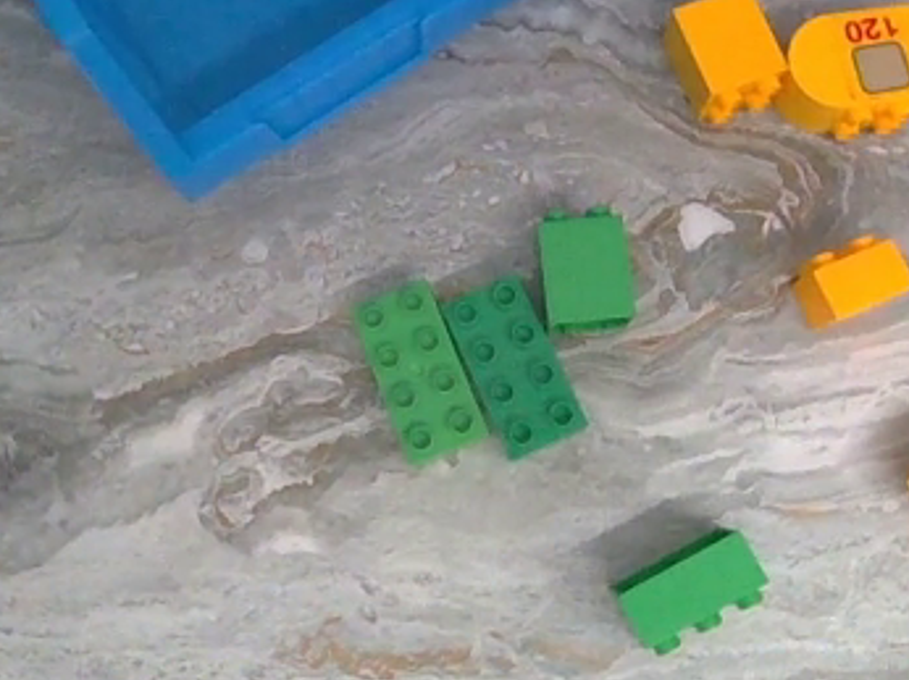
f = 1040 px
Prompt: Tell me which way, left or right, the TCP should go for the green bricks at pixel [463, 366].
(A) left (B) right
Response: B

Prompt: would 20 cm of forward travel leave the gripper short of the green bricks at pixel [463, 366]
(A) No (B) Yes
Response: B

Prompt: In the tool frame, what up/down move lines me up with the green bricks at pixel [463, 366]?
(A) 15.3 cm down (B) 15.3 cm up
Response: A

